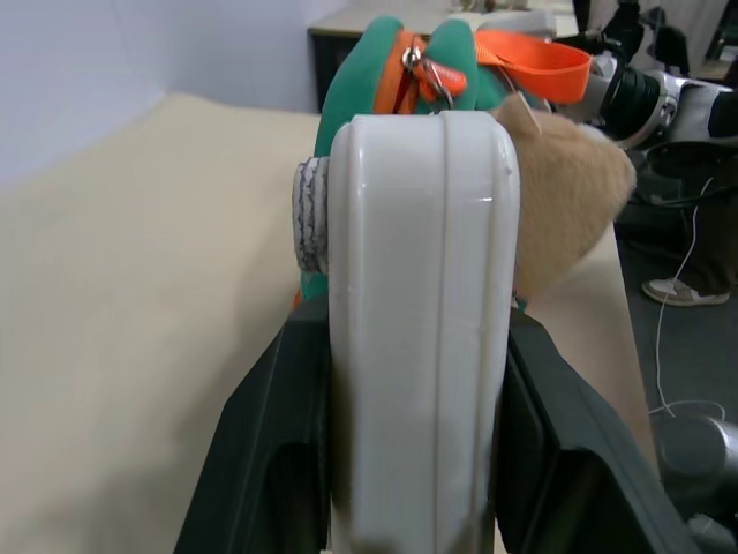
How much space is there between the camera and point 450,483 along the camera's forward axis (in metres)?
0.07

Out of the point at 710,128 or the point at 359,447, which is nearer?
the point at 359,447

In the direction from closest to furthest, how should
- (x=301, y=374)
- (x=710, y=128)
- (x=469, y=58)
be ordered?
(x=301, y=374) < (x=469, y=58) < (x=710, y=128)

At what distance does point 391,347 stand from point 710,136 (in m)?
0.38

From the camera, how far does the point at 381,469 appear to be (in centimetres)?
6.5

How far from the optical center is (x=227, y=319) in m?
0.39

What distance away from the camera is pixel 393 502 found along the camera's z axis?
6.5 cm

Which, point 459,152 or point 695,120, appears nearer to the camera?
point 459,152

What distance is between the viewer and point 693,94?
0.33 meters

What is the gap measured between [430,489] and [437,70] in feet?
0.55

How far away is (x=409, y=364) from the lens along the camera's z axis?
2.53 inches

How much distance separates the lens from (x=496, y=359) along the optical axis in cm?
6.5

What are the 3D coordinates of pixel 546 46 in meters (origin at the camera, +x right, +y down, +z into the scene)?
(0.098, -0.128, 0.249)

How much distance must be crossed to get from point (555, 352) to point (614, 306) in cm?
34.8

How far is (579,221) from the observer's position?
0.556 ft

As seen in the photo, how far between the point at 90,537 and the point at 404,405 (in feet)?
0.94

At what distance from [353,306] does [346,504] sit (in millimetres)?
30

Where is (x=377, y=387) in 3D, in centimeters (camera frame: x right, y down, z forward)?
(0.1, 1.5, 6.5)

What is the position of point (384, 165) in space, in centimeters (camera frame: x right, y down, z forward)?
(0.2, -1.6, 6.4)

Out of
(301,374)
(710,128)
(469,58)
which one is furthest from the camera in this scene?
(710,128)

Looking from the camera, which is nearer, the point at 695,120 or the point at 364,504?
the point at 364,504

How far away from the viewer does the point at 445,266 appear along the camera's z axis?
64mm
